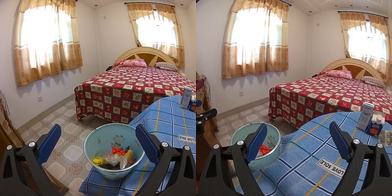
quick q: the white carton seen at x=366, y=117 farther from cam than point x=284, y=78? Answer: no
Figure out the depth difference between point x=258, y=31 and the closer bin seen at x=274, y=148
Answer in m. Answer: By about 1.10 metres.
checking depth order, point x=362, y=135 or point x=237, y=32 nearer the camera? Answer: That would be point x=362, y=135.
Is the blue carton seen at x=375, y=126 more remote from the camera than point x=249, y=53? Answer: no
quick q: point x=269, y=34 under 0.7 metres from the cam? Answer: no
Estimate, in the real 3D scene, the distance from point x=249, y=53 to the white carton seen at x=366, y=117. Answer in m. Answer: Just about 1.82 metres.
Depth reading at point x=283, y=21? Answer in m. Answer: The camera is 1.69 metres from point x=283, y=21.
